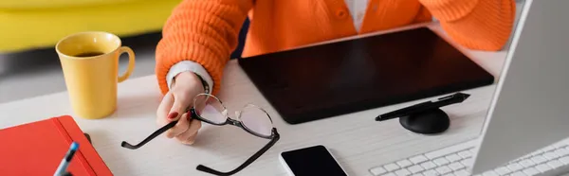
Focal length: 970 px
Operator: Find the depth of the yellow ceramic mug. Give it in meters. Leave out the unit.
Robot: 1.35
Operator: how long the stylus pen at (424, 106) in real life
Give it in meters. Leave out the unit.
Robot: 0.14
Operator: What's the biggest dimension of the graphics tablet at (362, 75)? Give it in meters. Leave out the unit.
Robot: 0.36
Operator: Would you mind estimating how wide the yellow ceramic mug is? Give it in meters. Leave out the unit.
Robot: 0.12
